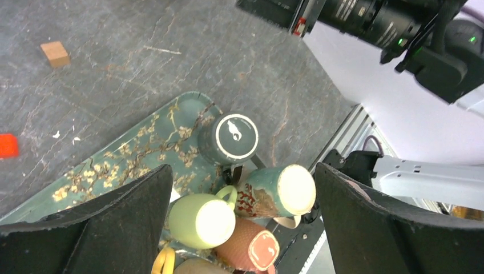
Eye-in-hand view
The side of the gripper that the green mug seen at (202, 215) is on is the left.
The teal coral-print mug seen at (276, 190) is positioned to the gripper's right.
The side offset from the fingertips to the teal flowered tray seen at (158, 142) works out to 14cm to the left.
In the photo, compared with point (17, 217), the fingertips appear higher.
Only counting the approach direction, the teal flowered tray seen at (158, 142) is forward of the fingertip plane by 18cm.
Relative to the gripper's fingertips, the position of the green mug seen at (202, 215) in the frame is lower.
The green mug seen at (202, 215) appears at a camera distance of 32cm.
